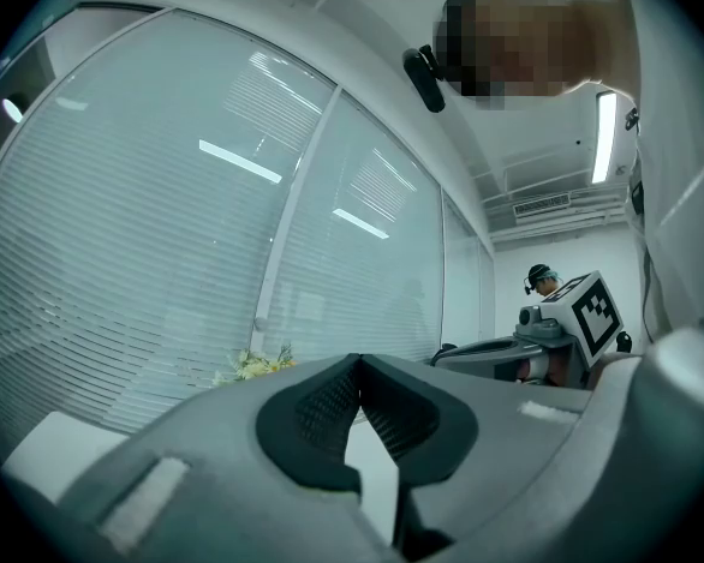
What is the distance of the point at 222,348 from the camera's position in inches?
15.64

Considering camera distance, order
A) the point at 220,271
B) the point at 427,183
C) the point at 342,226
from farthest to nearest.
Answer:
the point at 427,183 → the point at 342,226 → the point at 220,271

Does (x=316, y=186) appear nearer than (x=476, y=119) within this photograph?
Yes

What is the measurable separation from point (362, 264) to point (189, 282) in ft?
1.871

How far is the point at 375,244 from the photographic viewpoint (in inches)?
30.36

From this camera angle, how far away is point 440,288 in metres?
1.144

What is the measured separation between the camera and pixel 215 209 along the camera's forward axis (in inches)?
15.55

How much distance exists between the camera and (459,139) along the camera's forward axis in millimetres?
1709

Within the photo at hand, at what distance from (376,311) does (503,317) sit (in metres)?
2.883

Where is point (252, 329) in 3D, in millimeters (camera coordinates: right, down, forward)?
(-259, 128, 439)

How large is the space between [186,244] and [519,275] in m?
3.812

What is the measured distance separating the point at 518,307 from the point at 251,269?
3.483 m

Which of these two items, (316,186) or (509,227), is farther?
(509,227)

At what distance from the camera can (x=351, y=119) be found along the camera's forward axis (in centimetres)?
73.2

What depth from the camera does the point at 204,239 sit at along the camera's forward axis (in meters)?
0.381

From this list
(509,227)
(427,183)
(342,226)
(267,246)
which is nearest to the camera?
(267,246)

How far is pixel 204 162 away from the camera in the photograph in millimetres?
364

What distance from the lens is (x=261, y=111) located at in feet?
1.483

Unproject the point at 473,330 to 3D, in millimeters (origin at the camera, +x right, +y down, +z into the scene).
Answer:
(1224, 515, 1608)

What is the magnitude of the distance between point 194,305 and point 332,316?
410mm

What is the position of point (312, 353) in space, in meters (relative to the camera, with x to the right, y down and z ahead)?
(-0.126, 0.234, 0.565)

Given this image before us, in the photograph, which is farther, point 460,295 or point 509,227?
point 509,227

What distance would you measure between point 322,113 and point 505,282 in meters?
3.429
